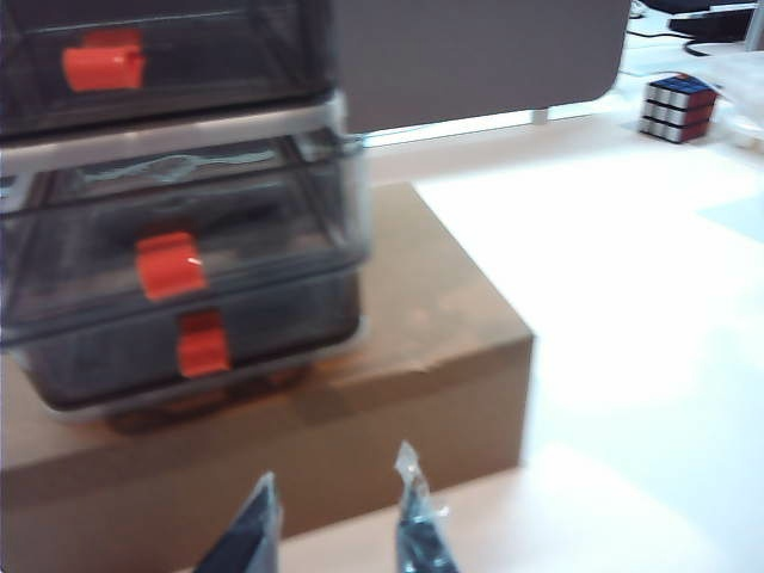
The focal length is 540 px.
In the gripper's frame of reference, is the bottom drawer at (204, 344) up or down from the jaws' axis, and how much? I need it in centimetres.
You'd move 3.7 cm down.

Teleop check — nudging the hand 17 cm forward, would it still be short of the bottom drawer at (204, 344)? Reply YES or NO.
NO

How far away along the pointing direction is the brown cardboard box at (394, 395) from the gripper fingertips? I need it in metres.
About 0.125 m along the axis.

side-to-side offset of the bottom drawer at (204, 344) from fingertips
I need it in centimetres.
I'd say 6.1 cm left.

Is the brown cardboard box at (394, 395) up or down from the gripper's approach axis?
You'd move down.

